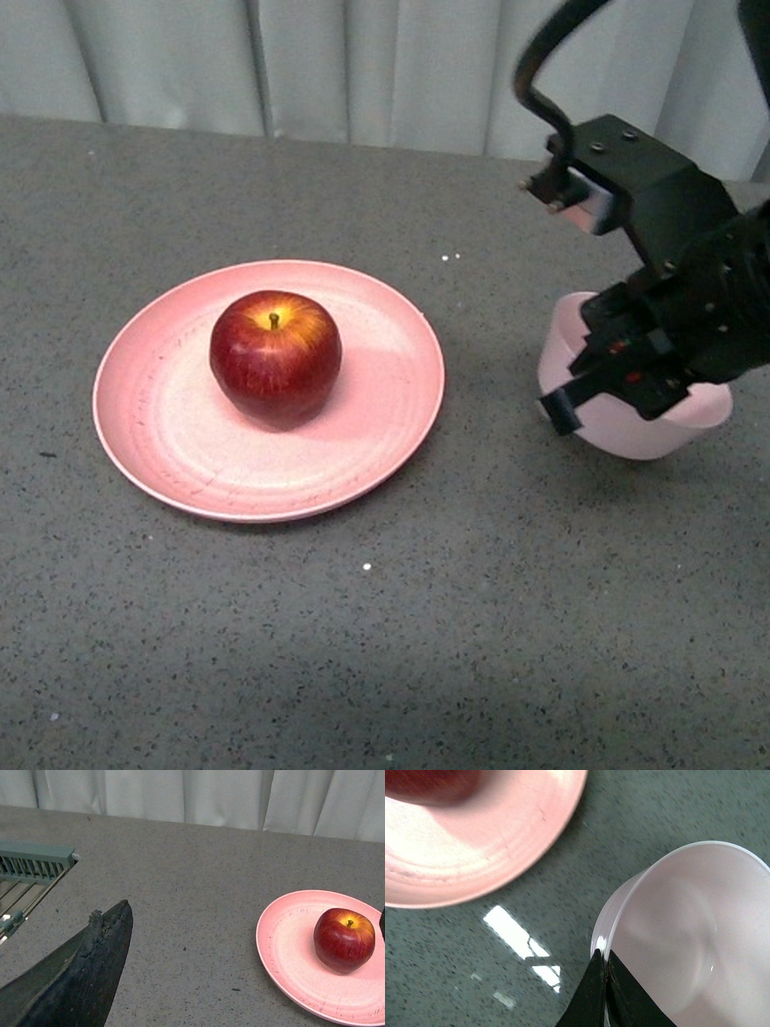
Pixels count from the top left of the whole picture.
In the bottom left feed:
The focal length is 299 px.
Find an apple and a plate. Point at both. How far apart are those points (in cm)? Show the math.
Apple: pixel (343, 939), depth ≈ 37.4 cm
Plate: pixel (293, 957), depth ≈ 42.6 cm
Gap in the image plane ≈ 6.5 cm
Depth gap = 42.6 - 37.4 = 5.2 cm
Total distance = sqrt(gap in the image plane^2 + depth gap^2) = sqrt(6.5^2 + 5.2^2) = 8.3 cm
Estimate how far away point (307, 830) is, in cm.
74.3
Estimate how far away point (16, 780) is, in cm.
74.7
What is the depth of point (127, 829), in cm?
71.3
